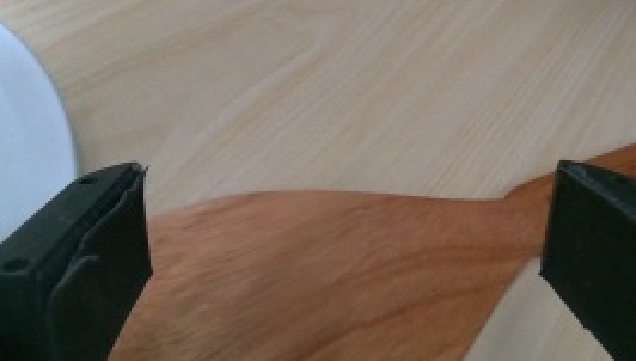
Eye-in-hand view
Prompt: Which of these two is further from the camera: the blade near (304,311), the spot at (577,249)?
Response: The blade near (304,311)

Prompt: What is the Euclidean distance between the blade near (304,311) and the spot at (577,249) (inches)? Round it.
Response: 3 inches

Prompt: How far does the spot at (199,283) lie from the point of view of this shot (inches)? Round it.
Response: 6 inches

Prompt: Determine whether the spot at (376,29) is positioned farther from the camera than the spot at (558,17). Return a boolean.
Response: False

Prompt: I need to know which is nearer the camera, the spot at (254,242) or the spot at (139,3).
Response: The spot at (254,242)

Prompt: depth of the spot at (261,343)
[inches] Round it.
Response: 5 inches

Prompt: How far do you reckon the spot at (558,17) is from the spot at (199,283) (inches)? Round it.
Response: 9 inches

